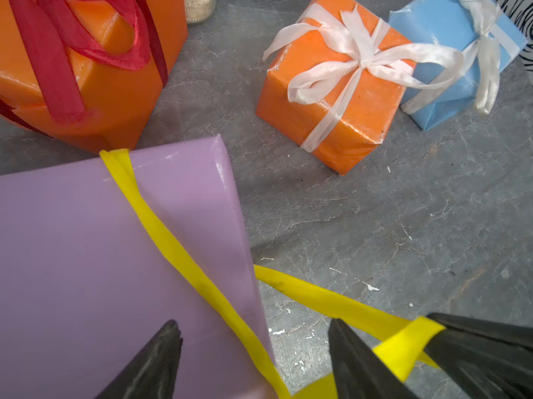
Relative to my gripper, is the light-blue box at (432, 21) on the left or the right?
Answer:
right
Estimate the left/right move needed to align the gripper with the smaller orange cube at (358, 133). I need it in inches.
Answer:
right 4.1
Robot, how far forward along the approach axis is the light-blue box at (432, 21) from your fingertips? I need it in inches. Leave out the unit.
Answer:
10.2
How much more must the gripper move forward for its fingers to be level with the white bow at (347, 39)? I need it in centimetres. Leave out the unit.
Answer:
20.7
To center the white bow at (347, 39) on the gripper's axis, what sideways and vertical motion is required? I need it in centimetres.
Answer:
right 9.5, then up 12.3
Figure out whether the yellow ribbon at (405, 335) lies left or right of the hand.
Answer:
right
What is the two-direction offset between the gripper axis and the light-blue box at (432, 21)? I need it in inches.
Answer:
right 8.2, then up 5.8
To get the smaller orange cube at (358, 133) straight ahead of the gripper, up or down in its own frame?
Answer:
up
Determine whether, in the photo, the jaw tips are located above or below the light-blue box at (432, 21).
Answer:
below
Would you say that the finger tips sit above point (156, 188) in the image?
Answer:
no
